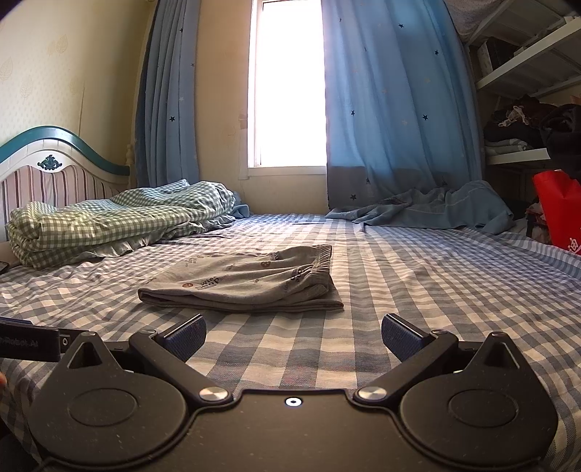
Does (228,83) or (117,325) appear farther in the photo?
(228,83)

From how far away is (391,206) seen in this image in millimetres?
1194

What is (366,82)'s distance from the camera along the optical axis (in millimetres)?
1319

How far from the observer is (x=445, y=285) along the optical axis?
0.401 meters

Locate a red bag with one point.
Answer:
(559,207)

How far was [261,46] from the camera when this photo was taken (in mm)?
1450

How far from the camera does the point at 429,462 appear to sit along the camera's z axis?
0.033 meters

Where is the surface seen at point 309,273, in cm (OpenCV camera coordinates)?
(2.1, 3.0, 36.5)

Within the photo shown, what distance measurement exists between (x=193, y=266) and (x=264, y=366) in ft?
0.931

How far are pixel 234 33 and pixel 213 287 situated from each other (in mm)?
1857

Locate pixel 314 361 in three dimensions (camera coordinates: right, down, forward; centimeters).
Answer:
(1.9, 9.9, 22.8)

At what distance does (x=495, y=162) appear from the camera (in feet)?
3.638

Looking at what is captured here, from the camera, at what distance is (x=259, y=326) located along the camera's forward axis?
0.299 m

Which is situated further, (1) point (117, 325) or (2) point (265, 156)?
(2) point (265, 156)

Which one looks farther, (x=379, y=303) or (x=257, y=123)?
(x=257, y=123)

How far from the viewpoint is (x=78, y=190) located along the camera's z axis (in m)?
1.110

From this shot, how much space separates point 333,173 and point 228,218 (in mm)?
641

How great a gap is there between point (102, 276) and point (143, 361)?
0.525m
